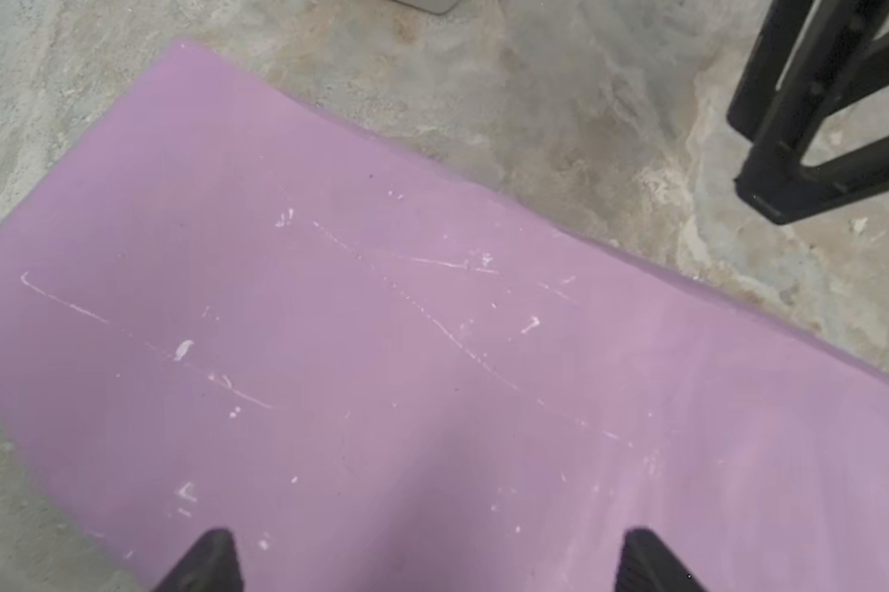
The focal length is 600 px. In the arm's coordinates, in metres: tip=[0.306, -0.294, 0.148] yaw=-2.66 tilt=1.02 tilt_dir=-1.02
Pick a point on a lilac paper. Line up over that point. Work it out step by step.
Lilac paper: at (272, 333)
Going straight down, the gripper lands at: (456, 580)
Error right in the image ~ -0.051 m
Error up in the image ~ 0.060 m
Image right, in the arm's axes = (cos(yaw), sin(yaw)) = (cos(-2.66), sin(-2.66)) = (-0.886, -0.463)
Image up, in the arm's axes = (-sin(yaw), cos(yaw)) = (0.463, -0.886)
Move = error right * image right + error up * image up = -0.051 * (-0.886, -0.463) + 0.060 * (0.463, -0.886) = (0.073, -0.030) m
Goal = tip + move = (0.306, -0.294) + (0.073, -0.030) = (0.379, -0.324) m
Distance to move = sqrt(0.073**2 + (-0.030)**2) = 0.079 m
Lined up already (within 0.02 m)? 0.079 >= 0.02, so no
